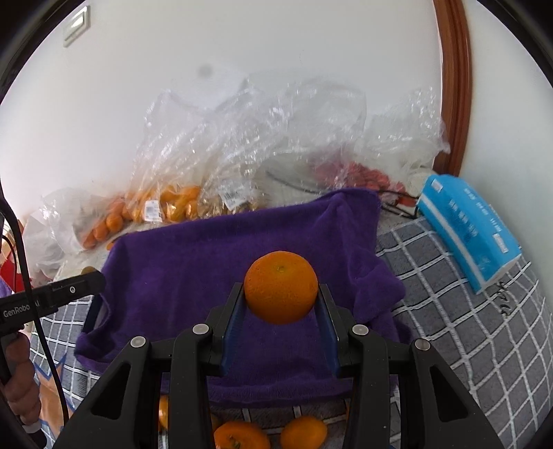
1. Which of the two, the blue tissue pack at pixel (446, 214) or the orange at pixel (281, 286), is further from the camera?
The blue tissue pack.
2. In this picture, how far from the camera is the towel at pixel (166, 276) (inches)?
9.5 in.
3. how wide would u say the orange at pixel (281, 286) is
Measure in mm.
38 mm.
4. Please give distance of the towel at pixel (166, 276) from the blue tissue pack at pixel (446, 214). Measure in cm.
36.2 cm.
